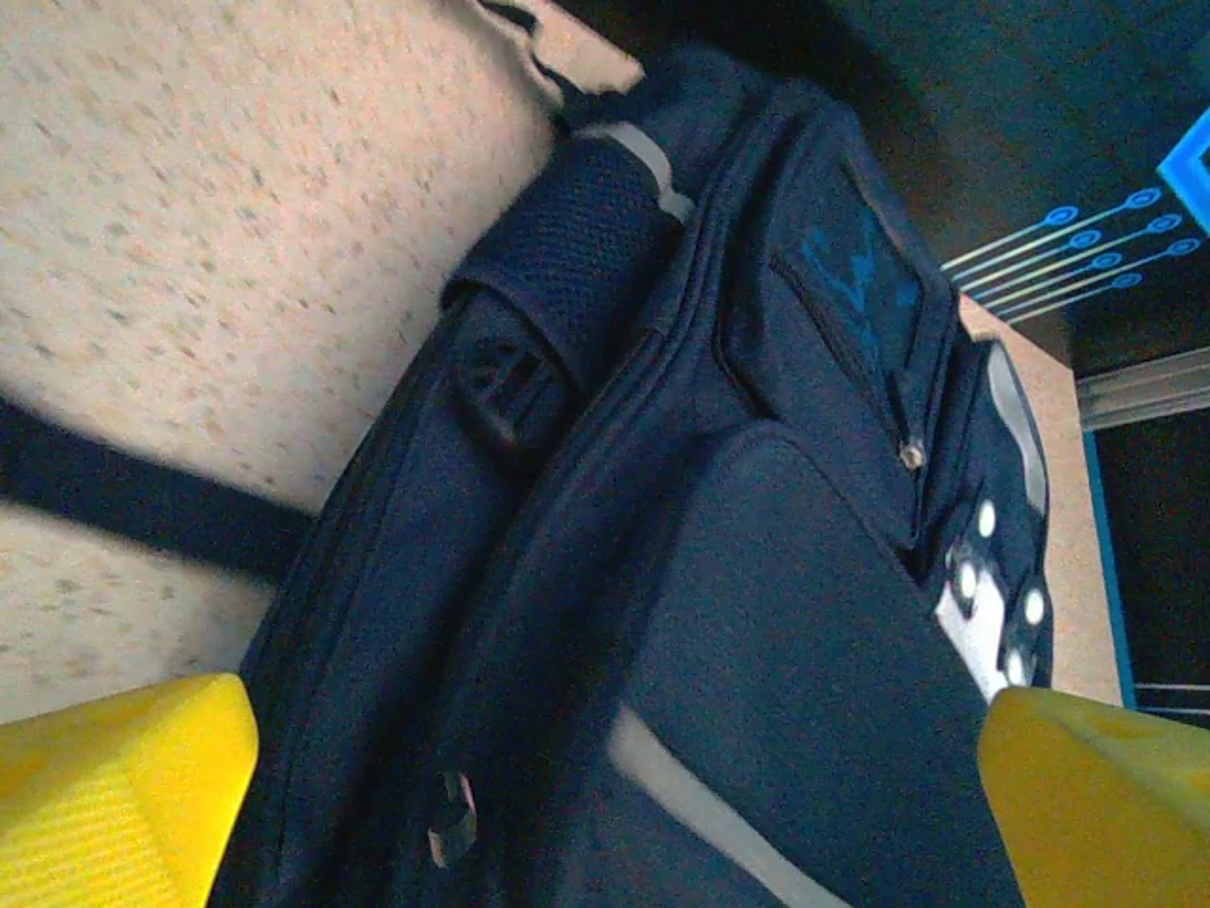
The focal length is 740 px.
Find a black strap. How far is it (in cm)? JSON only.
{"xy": [57, 471], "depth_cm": 18.5}
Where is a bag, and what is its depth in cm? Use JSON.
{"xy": [602, 524], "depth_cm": 19.5}
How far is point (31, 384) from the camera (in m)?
0.18
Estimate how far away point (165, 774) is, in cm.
7.7
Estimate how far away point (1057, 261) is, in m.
0.51
